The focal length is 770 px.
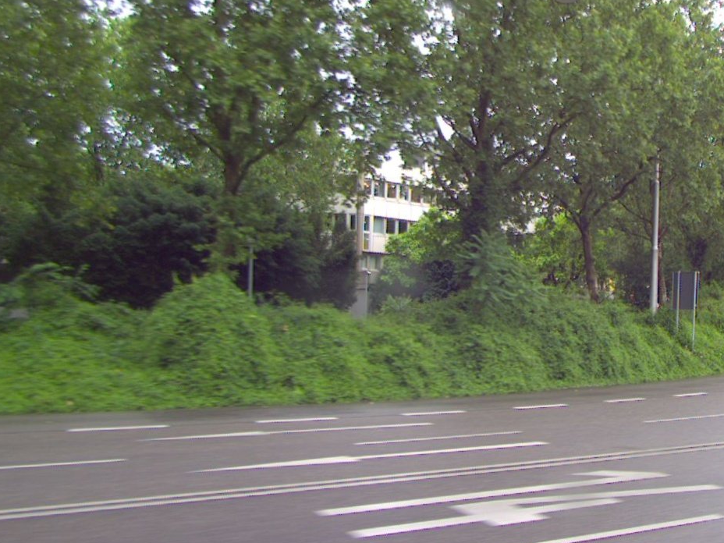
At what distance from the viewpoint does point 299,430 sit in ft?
40.2

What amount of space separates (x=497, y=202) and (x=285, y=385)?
10.1 m

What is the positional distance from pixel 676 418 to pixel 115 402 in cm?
1159

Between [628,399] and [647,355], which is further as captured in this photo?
[647,355]

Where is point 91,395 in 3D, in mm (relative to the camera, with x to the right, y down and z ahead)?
(-5553, 2534, 17418)

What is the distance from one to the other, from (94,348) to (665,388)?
14.5m

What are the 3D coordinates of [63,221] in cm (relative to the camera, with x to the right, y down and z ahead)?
(-1061, -167, 3093)

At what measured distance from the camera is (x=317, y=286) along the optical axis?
37.9 m

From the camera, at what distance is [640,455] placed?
29.4 ft

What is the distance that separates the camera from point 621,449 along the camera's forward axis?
9.37m

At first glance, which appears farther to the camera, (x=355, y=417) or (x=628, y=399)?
(x=628, y=399)

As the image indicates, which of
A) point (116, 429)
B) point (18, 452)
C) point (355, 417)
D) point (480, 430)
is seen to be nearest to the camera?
point (18, 452)

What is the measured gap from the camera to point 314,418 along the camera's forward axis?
550 inches

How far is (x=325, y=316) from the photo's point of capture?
69.7 feet

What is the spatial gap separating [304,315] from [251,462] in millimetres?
12214

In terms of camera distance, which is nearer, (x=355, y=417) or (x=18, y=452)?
(x=18, y=452)

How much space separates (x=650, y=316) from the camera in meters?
32.3

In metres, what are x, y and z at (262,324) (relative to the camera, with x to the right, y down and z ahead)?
(-2.54, 1.36, 21.26)

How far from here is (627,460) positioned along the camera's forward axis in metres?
8.47

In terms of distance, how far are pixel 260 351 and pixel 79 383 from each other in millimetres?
3894

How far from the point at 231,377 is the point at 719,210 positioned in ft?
98.7

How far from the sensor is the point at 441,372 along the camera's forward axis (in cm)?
2135

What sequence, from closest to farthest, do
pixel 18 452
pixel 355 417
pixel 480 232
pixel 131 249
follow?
pixel 18 452
pixel 355 417
pixel 480 232
pixel 131 249
